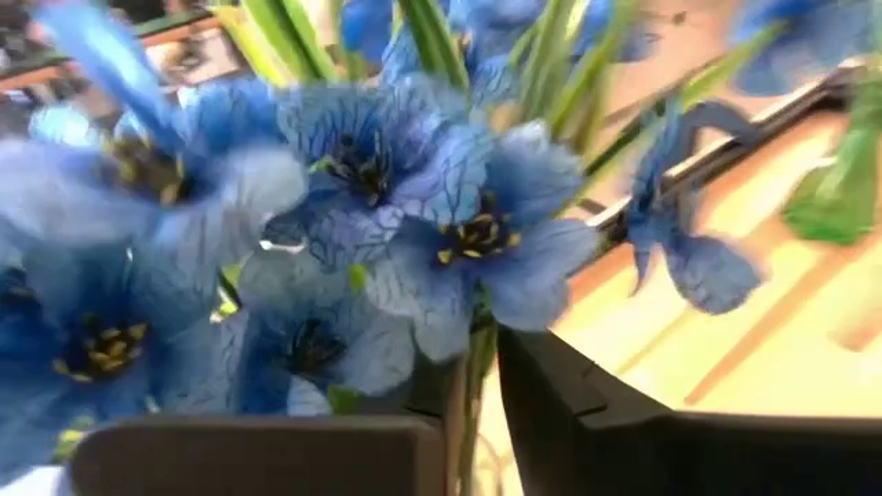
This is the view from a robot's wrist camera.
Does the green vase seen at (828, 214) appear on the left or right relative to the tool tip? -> right
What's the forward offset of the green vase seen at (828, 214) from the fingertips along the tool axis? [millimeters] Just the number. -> 257
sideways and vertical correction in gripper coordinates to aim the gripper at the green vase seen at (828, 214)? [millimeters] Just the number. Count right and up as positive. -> [306, -39]
